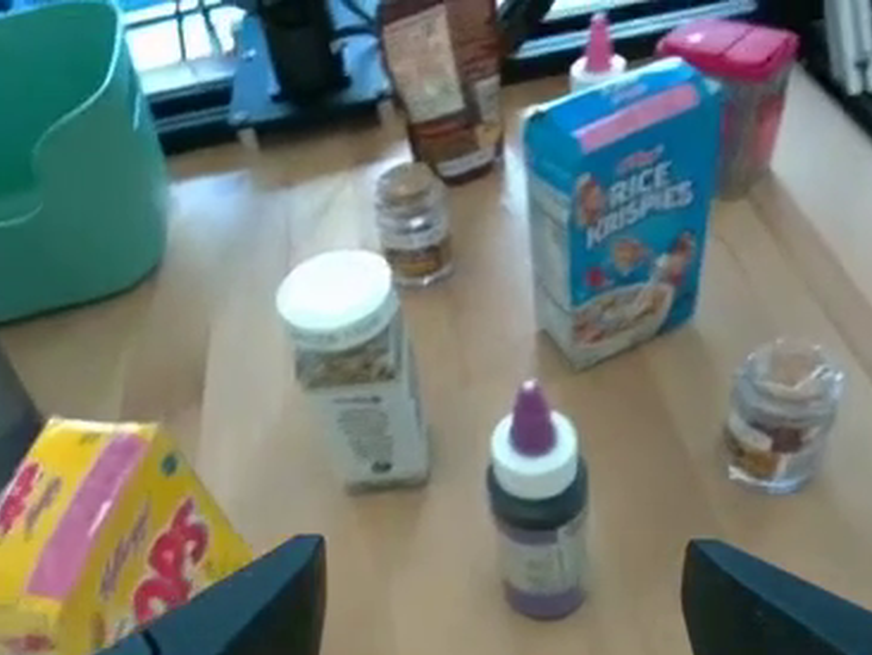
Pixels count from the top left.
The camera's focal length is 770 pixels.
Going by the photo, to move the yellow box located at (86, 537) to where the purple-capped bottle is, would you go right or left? right
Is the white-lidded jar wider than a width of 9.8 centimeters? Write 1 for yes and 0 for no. 0
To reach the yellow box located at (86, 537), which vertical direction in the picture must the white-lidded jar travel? down
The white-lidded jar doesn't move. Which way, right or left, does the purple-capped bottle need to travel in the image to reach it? left
